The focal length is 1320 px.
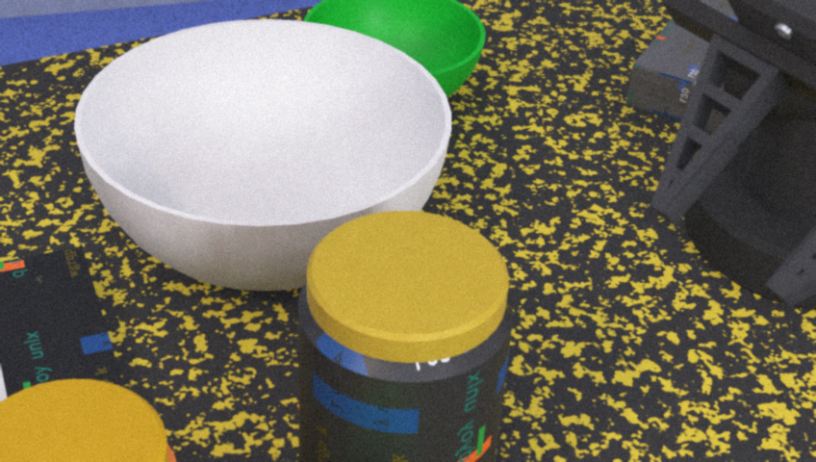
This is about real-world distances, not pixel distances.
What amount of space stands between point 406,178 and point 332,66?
0.087m

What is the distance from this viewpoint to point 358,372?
512 mm

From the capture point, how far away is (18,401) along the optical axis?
46.5 cm

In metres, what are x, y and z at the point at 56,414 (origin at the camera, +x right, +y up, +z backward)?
(-0.123, -0.064, -0.461)

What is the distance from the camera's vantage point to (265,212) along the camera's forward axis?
2.438ft

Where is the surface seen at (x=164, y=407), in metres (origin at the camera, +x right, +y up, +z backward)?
(-0.116, -0.084, -0.627)

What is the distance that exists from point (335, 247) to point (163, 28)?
7.263ft

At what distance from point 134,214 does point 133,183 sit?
0.095 m

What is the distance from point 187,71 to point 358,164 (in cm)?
11.1

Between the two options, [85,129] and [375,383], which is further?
[85,129]

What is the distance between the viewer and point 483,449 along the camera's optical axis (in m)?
0.559

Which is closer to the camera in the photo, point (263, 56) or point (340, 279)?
point (340, 279)

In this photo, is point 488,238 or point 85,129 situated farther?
point 488,238

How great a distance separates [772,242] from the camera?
0.693 m

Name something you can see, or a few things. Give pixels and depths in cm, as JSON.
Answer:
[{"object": "jar", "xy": [402, 343], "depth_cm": 50.2}]

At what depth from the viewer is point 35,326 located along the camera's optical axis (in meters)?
0.637

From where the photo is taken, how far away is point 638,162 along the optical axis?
2.647 ft

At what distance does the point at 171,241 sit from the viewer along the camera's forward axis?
24.66 inches
